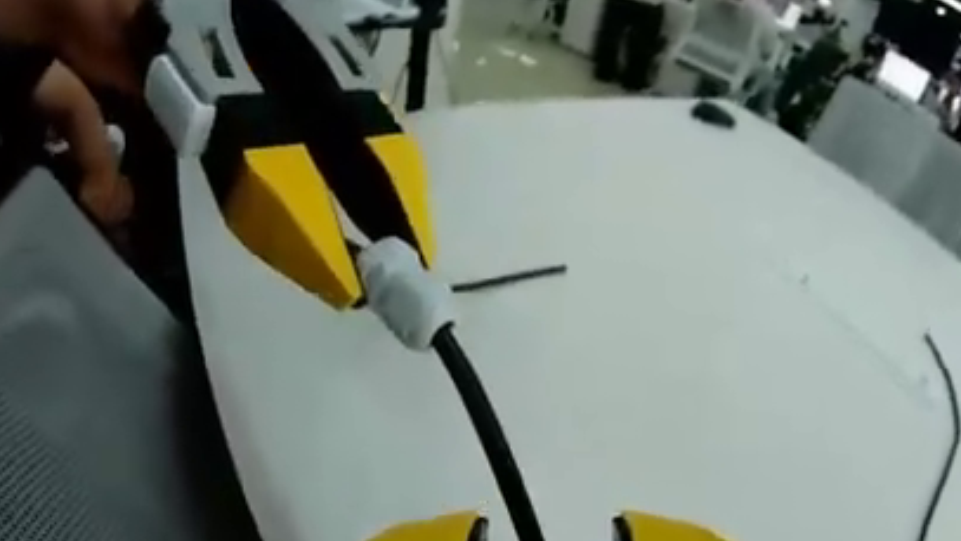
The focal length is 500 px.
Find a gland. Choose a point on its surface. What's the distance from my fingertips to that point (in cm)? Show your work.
Where the fingertips would meet: pixel (544, 504), depth ~ 12.5 cm
Gland: pixel (395, 289), depth ~ 12.4 cm
Forward = object depth - fingertip depth = 12.4 - 12.5 = -0.1 cm
Right of the fingertips ~ -3.8 cm
Down from the fingertips ~ -5.8 cm
Straight-line distance = sqrt(forward**2 + right**2 + down**2) = sqrt((-0.1)**2 + (-3.8)**2 + (-5.8)**2) = 6.9 cm
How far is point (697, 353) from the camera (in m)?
0.407
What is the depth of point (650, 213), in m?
0.579
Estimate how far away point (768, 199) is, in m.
0.703
